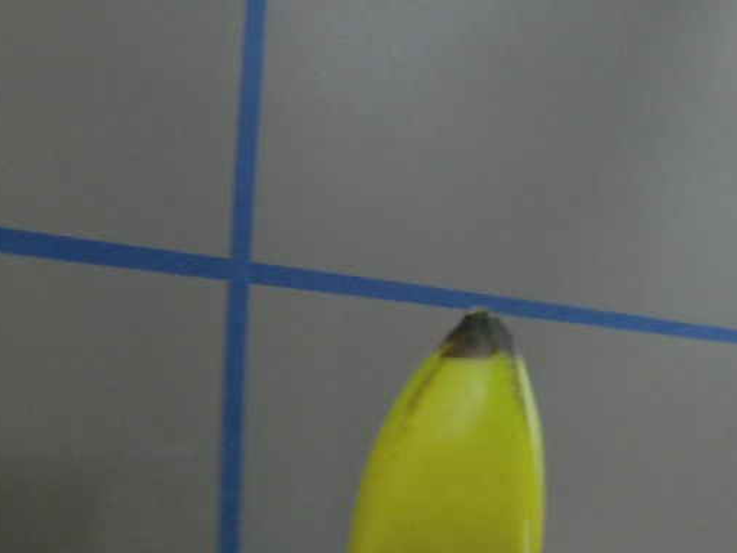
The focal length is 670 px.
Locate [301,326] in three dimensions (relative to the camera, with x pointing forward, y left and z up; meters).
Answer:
(0.321, 0.032, -0.024)

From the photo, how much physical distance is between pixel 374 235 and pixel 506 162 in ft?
0.333

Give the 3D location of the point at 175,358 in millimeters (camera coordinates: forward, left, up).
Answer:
(290, 84, -36)

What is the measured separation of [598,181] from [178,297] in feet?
0.908

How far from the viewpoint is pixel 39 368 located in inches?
10.37

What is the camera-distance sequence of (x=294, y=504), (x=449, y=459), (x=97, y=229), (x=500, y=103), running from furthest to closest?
(x=500, y=103), (x=294, y=504), (x=97, y=229), (x=449, y=459)

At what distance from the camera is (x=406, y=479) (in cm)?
13.2

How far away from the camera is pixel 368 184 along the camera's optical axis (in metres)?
0.346

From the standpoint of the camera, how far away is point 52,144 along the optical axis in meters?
0.274

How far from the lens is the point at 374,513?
0.441 feet

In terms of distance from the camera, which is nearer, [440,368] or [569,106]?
[440,368]

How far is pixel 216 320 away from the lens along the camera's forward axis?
30.1 centimetres

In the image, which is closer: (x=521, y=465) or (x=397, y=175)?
(x=521, y=465)

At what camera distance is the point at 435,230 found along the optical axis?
14.35 inches

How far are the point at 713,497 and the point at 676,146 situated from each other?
0.803 feet

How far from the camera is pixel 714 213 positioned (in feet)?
1.605

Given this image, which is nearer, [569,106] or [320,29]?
[320,29]

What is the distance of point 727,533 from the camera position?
46.7 centimetres

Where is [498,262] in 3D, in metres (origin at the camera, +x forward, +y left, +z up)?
(0.385, -0.074, 0.008)

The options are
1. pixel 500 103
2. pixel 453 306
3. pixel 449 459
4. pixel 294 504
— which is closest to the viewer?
pixel 449 459

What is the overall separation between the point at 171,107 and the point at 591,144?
0.264 meters

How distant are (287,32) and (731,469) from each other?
41.9 cm

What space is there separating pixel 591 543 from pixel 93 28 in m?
0.384
